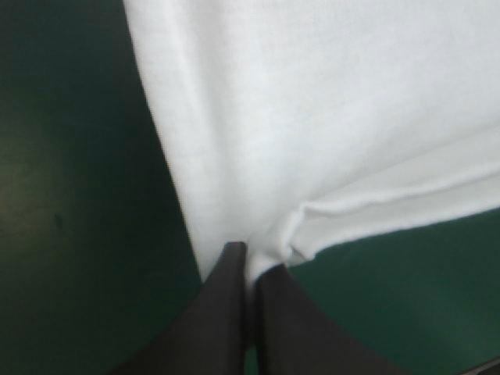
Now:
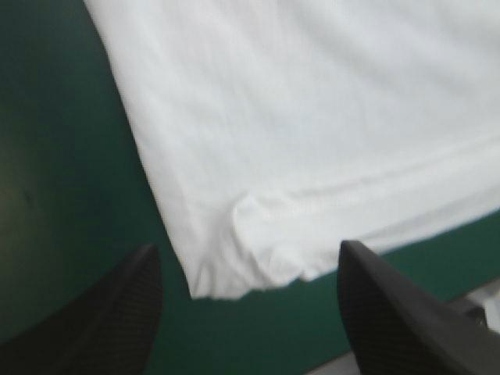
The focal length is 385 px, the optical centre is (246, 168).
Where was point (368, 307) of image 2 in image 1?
on the gripper
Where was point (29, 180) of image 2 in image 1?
[59, 194]
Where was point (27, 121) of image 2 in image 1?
[59, 126]
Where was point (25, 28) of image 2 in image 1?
[59, 13]
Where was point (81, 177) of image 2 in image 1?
[119, 193]
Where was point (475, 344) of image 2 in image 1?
on the gripper
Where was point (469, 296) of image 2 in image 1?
out of view
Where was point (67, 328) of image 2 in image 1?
on the gripper
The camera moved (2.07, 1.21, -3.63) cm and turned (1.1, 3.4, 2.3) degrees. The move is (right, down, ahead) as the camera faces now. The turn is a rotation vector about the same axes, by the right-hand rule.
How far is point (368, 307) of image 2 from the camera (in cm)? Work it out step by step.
Same point in image 1: it moves with the camera, so can't triangulate
Depth by eye ≈ 9.3 cm
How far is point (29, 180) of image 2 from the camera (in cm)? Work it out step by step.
Same point in image 1: (59, 194)
Lens distortion: small
Without the rotation = (59, 194) rotated by (-1.1, -3.4, -2.3) degrees = (31, 211)
Disparity in y = 211 − 180 = 31 px
Pixels from centre = 211 − 168 = 43 px
Depth = (focal length × move down − pixels from centre × move ahead) / disparity = (385 × 1.21 − 43 × (-3.63)) / 31 = (465.85 − (-156.09)) / 31 = 621.94 / 31 = 20.1 cm
